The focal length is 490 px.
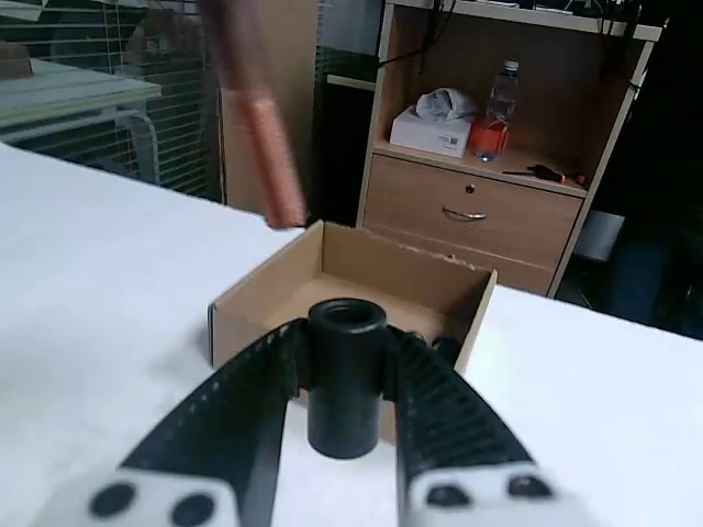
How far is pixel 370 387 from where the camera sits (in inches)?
5.02

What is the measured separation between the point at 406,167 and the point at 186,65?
539mm

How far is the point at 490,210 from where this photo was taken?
116.8cm

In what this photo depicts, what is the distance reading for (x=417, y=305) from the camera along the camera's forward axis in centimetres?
41.4

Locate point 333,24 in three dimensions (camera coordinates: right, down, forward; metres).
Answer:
(-0.091, -0.763, 1.584)

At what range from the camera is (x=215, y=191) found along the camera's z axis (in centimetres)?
121.8

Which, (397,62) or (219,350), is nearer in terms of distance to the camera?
(219,350)

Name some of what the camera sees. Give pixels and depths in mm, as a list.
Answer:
- black sleeve [346, 374]: 123 mm
- shelf [483, 165]: 1169 mm
- tissue box [434, 136]: 1197 mm
- labelled bottle [497, 110]: 1158 mm

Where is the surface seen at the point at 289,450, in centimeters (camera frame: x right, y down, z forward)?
(-4.0, 10.3, 27.3)

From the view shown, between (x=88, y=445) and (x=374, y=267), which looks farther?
(x=374, y=267)

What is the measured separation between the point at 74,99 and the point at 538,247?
3.335 feet

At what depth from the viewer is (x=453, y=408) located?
97 mm

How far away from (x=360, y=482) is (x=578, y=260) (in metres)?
2.036

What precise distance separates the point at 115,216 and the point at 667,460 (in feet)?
1.620

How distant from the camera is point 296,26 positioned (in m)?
1.296

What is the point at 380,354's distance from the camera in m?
0.127

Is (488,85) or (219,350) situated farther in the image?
(488,85)

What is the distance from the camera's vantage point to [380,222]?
1.277m
